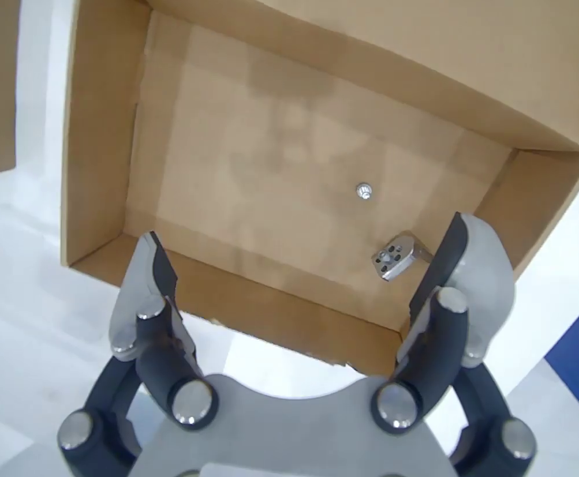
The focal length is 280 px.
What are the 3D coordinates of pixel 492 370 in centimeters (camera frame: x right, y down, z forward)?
(22.6, 14.6, 30.7)

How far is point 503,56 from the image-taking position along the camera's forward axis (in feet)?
0.436

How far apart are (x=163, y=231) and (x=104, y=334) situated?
0.185 metres

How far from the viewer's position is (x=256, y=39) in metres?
0.181

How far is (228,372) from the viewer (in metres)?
0.350

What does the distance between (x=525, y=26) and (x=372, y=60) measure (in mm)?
81

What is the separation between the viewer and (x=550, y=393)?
4.050ft

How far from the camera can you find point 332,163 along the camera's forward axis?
22.5 cm

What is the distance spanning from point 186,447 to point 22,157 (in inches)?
13.36

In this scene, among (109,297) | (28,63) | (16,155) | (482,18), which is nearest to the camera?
(482,18)

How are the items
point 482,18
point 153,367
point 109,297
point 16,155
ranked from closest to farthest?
point 153,367, point 482,18, point 16,155, point 109,297

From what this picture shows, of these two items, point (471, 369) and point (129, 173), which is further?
point (129, 173)

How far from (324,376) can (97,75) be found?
0.360 metres

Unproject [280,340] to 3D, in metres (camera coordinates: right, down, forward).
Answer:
(-0.005, 0.084, 0.235)

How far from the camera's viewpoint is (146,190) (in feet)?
0.816

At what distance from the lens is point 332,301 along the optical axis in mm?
284

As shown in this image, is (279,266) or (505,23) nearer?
(505,23)

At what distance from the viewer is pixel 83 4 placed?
0.135 m

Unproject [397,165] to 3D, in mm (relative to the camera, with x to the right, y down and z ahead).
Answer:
(90, -61, 221)

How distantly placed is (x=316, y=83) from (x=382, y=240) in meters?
0.145

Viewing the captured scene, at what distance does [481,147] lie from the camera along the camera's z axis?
0.210 metres

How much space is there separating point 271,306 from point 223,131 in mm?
161
